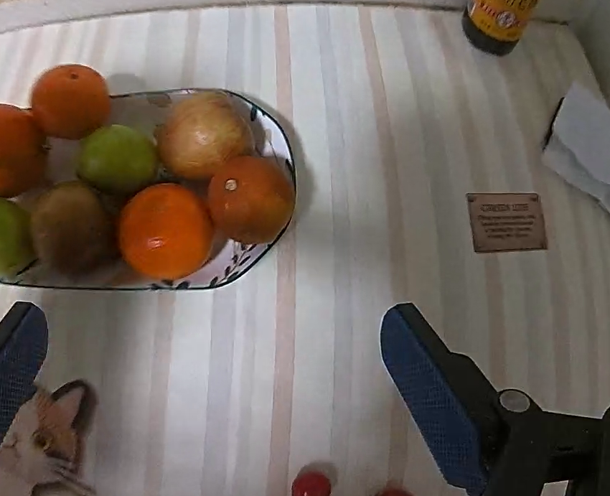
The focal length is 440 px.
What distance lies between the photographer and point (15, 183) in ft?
0.900

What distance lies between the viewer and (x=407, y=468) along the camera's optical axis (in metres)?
0.290

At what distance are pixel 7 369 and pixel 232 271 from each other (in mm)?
215

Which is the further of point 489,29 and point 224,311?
point 489,29

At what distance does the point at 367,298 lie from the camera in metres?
0.322

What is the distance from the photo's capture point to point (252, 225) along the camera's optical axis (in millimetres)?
270

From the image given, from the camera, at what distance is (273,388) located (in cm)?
30.0

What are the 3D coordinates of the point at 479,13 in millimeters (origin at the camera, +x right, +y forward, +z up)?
(178, 358, 210)

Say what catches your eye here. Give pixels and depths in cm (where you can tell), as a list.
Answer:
- white folded paper [606, 160]
- small brown label [507, 220]: 34.5 cm
- patterned oval plate [273, 130]: 32.3 cm

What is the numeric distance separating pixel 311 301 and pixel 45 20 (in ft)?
1.289

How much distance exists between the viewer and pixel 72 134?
0.286m

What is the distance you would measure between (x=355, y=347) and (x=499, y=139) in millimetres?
221

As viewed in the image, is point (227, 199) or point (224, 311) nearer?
point (227, 199)

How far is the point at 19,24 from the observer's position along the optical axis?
364 mm

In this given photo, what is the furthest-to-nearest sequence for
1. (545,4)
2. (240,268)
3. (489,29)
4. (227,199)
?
(545,4), (489,29), (240,268), (227,199)

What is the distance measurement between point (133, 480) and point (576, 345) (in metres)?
0.360

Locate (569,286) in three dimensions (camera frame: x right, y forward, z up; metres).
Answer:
(0.230, 0.334, -0.041)

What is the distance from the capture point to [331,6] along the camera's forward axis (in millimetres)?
394
